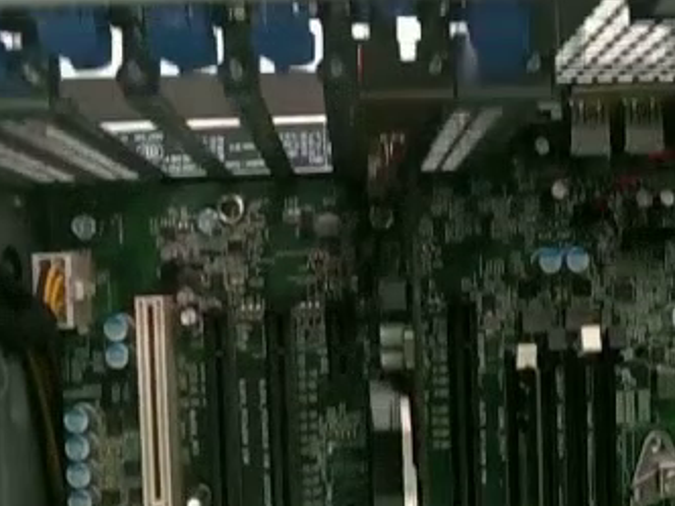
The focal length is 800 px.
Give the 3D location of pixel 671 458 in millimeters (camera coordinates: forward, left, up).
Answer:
(266, -116, -71)

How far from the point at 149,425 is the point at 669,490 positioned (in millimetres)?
177

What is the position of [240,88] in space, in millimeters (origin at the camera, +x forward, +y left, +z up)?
(170, 20, 34)

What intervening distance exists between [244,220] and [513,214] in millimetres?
91

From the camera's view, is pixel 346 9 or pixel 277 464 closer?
pixel 346 9

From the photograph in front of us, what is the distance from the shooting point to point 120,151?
22.3 centimetres

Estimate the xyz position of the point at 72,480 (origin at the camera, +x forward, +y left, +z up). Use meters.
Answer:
(0.262, 0.087, -0.075)

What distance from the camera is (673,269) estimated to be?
271mm

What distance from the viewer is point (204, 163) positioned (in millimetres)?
249

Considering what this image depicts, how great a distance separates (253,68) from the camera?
167mm

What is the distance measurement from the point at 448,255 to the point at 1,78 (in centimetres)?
15.4

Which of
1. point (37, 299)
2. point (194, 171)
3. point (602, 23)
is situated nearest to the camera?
point (602, 23)

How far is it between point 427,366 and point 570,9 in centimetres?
13.8

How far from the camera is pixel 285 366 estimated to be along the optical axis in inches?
10.67

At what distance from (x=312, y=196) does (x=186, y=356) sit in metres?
0.069

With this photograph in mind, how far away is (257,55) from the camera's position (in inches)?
6.44

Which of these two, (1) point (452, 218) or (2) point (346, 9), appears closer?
(2) point (346, 9)

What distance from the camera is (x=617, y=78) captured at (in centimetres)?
23.3

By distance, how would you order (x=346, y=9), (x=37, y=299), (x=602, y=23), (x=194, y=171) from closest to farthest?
(x=346, y=9) < (x=602, y=23) < (x=37, y=299) < (x=194, y=171)

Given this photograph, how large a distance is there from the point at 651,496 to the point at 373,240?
0.430 feet

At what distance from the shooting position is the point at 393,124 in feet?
0.636

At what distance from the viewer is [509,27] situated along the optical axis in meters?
0.155
